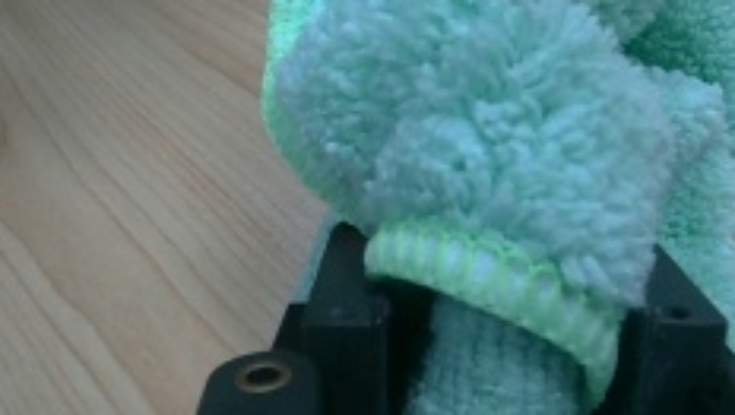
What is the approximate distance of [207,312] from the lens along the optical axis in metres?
0.144

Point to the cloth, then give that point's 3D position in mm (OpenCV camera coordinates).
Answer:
(514, 49), at (16, -17, 75)

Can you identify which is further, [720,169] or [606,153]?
[720,169]

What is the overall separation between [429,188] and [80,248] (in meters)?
0.113

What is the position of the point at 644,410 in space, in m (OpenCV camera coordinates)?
(0.029, 0.022, 0.070)

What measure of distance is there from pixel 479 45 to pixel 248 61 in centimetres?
13.0

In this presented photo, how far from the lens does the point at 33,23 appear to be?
8.78 inches

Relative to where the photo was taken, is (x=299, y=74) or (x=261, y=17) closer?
(x=299, y=74)

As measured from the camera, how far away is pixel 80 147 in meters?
0.182

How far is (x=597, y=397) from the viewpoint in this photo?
0.248ft

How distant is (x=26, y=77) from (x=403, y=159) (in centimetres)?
16.8

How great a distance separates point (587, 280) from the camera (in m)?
0.070

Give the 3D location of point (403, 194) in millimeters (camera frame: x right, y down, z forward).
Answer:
(4, -1, 75)

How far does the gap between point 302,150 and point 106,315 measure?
0.082m

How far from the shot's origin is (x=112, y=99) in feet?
0.633

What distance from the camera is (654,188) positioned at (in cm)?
7.4

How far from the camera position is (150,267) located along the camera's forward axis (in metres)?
0.154

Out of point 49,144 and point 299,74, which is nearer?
point 299,74
